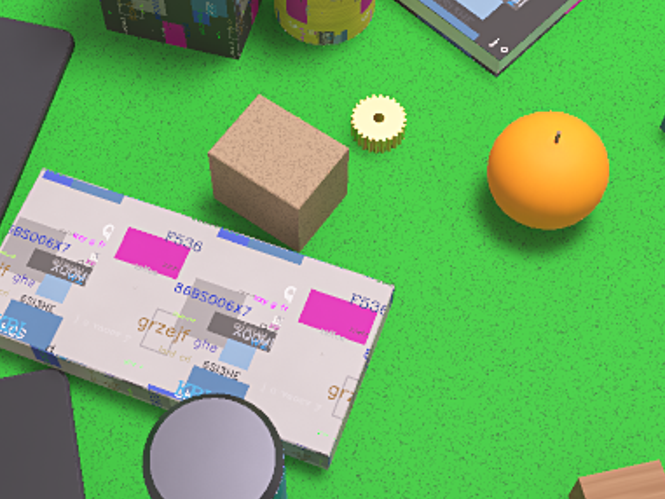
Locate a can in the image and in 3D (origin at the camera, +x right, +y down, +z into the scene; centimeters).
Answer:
(219, 487), at (-5.2, 10.8, 60.1)

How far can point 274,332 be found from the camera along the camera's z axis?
29.19 inches

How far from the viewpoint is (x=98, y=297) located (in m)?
0.75

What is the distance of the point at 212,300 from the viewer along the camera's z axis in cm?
75.0

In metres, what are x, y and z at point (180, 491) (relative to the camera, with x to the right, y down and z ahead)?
(-0.069, 0.110, 0.600)

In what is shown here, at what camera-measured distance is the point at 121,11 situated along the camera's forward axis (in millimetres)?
840

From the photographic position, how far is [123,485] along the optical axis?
0.72 m

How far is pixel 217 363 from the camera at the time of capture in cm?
73.2

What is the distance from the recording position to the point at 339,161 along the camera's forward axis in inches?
29.88

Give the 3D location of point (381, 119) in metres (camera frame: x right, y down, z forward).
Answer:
(0.030, -0.081, 0.825)

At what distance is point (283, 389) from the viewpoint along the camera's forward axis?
0.73 m
